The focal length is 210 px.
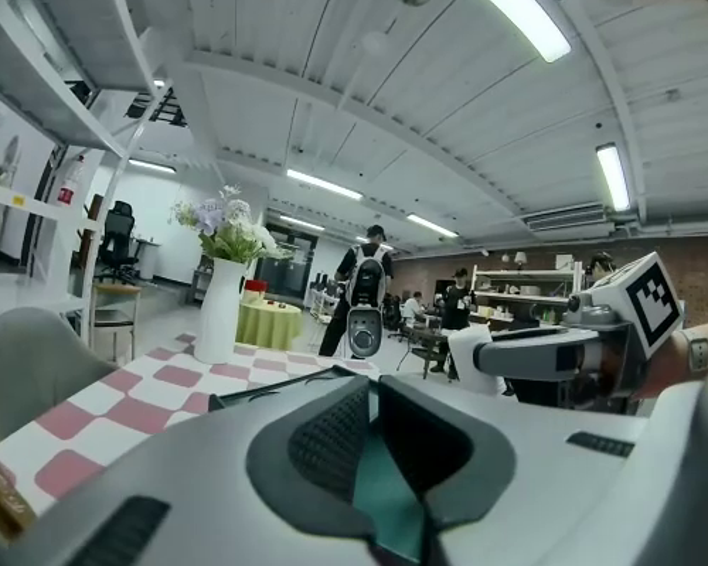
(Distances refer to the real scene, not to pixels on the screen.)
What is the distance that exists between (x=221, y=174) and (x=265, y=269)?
2.24 m

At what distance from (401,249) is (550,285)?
3.37 metres

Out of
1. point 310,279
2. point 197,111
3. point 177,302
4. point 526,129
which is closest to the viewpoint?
point 526,129

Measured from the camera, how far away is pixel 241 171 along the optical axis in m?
3.81

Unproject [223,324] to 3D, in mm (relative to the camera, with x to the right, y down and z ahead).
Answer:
(-297, 96, 447)

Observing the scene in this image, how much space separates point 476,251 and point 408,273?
5.875ft

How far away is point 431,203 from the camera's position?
369.0 centimetres

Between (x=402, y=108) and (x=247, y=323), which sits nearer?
(x=247, y=323)

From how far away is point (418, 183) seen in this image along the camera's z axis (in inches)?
124.55

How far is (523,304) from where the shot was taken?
3210 mm

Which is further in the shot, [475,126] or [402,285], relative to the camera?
[402,285]

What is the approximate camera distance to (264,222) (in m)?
4.50

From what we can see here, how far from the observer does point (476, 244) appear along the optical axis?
4389mm

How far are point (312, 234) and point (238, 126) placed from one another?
107.20 inches

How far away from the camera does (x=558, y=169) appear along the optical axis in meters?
1.77

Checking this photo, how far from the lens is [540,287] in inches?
118.62

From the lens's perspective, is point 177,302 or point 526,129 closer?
point 526,129

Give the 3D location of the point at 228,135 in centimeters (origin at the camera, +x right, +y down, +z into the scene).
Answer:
(-201.4, -229.2, 270.6)

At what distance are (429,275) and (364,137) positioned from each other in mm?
3476

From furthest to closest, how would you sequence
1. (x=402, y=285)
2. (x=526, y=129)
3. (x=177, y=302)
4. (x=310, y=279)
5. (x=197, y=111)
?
(x=402, y=285) → (x=310, y=279) → (x=177, y=302) → (x=197, y=111) → (x=526, y=129)

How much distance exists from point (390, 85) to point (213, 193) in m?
4.09

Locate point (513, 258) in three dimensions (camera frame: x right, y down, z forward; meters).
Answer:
(3.073, -0.461, 3.490)

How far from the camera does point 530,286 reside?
2926 mm
